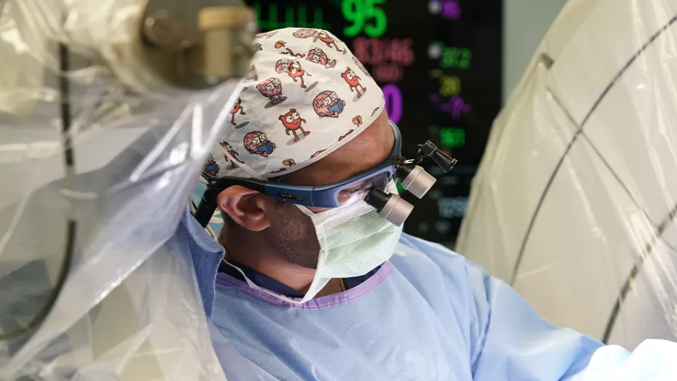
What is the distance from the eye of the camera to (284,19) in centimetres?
187

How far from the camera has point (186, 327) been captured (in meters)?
0.61

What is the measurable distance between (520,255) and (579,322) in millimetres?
162

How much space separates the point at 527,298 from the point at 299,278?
1.57 ft

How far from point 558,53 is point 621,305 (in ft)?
1.54

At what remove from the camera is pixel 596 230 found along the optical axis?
41.7 inches

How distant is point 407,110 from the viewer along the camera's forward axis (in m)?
1.99

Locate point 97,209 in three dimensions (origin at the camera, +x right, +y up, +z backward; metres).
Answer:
(-0.20, -0.02, -0.51)

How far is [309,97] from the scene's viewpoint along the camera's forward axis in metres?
0.84

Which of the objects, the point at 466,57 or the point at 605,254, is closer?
the point at 605,254

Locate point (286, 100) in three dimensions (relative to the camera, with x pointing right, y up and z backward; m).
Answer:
(-0.07, 0.12, -0.83)

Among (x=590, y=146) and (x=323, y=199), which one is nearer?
(x=323, y=199)

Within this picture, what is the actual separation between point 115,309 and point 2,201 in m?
0.14

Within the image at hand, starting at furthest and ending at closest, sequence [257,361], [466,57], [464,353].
[466,57], [464,353], [257,361]

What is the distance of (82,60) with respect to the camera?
480mm

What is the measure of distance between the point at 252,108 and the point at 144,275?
1.03ft

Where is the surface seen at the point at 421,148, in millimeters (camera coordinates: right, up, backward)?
(122, 62, -913)

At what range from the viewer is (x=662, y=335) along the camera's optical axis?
1.00 meters

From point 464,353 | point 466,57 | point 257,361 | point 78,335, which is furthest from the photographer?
point 466,57

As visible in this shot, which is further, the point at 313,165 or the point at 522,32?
the point at 522,32

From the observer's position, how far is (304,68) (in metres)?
0.83

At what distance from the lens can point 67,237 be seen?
0.51 meters

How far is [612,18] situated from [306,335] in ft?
2.43
